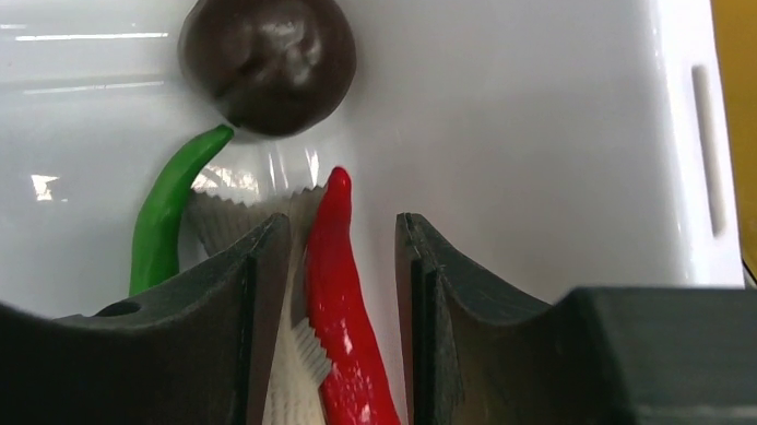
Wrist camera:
[request] Sideways, where's the dark round fruit at [269, 56] compared to the fingertips?
[reply] Left 2.3cm
[request] Sideways, where's the green chili at [156, 267] compared to the fingertips?
[reply] Left 6.6cm
[request] Sideways, where's the red chili at [355, 387] compared to the fingertips?
[reply] Right 0.3cm
